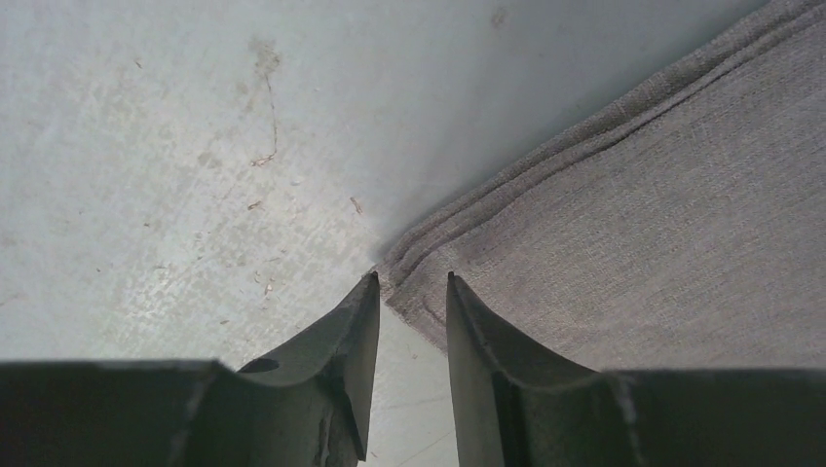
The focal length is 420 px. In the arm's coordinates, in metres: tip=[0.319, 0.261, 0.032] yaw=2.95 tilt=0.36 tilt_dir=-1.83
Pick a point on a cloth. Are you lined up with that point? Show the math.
Cloth: at (638, 243)
Going straight down, the gripper lands at: (411, 252)
Error right in the image ≈ 0.092 m
Error up in the image ≈ 0.002 m
Image right, in the arm's axes = (cos(yaw), sin(yaw)) = (cos(2.95), sin(2.95)) = (-0.982, 0.190)
Image up, in the arm's axes = (-sin(yaw), cos(yaw)) = (-0.190, -0.982)
Move = error right × image right + error up × image up = 0.092 × (-0.982, 0.190) + 0.002 × (-0.190, -0.982) = (-0.091, 0.016) m
Target = tip + move = (0.319, 0.261) + (-0.091, 0.016) = (0.228, 0.277) m
Length of the move = √((-0.091)² + 0.016²) = 0.092 m
Lined up (within 0.02 m)? 0.092 ≥ 0.02, so no
